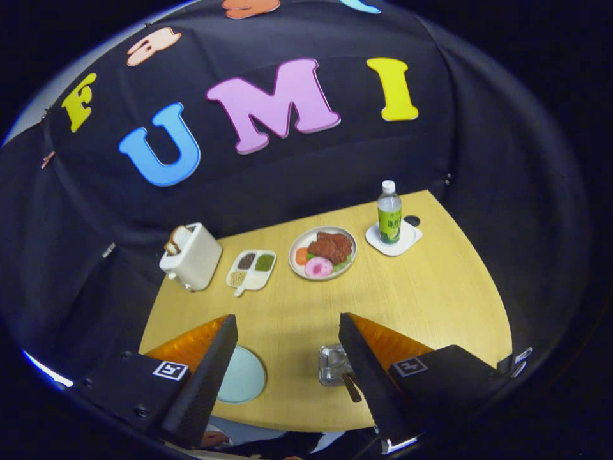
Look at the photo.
Question: In three-dimensional space, how far apart are the point at x=235, y=259 and the point at x=163, y=188?
[a] 45.1 centimeters
[b] 95.5 centimeters
[c] 202.1 centimeters
[d] 427.7 centimeters
Answer: a

Question: Between the point at x=175, y=359 and the point at x=235, y=259, how much farther out is the latter?
[a] 65.3 centimeters
[b] 30.3 centimeters
Answer: a

Question: What is the distance between the camera and the point at x=152, y=338?
[a] 29.2 centimeters
[b] 9.7 centimeters
[c] 50.5 centimeters
[d] 16.8 centimeters
Answer: c

Question: What's the z-distance of the point at x=163, y=188 from the camera?
[a] 42.4 centimeters
[b] 26.1 centimeters
[c] 69.0 centimeters
[d] 112.3 centimeters
Answer: c

Question: camera to the point at x=257, y=323 distance pls
[a] 212.2 centimeters
[b] 49.9 centimeters
[c] 102.9 centimeters
[d] 437.5 centimeters
Answer: b

Question: Judging from the image, how far is the point at x=152, y=338 from the point at x=175, y=359?
[a] 75.4 centimeters
[b] 151.7 centimeters
[c] 614.7 centimeters
[d] 305.4 centimeters
Answer: a

